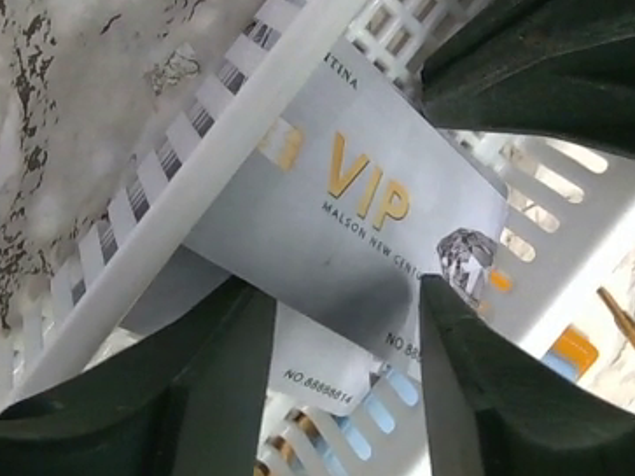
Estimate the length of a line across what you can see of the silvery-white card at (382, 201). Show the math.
True span: about 5.2 cm
Endpoints: (299, 312), (435, 131)
Apparent span = sqrt((435 - 299)^2 + (312 - 131)^2) = 226 px
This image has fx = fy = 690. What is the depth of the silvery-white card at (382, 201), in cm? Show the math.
Depth = focal length * true span / apparent span = 690 * 5.2 / 226 = 15.9 cm
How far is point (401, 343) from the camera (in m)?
0.17
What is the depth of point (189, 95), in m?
0.14
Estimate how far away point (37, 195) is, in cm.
13.5
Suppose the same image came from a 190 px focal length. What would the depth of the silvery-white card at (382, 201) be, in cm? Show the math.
Depth = focal length * true span / apparent span = 190 * 5.2 / 226 = 4.4 cm
